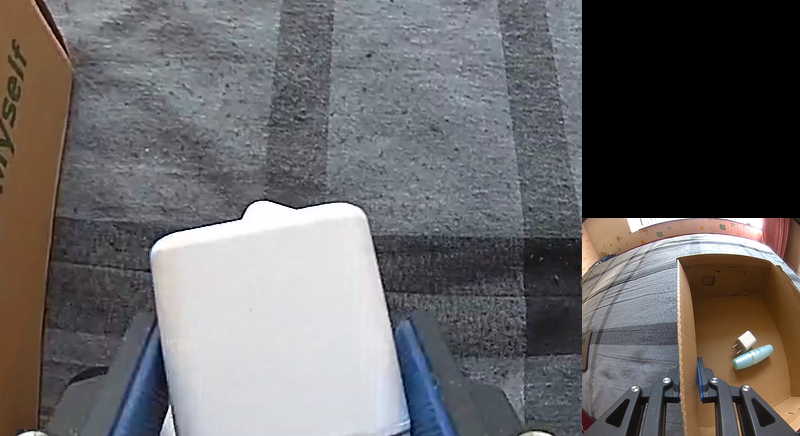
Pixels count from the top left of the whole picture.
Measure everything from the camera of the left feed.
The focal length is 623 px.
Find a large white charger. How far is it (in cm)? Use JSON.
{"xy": [275, 342], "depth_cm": 10.2}
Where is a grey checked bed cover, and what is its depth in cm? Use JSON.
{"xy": [498, 34], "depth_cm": 30.8}
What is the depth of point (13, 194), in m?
0.238
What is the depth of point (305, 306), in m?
0.105
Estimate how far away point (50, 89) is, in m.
0.282
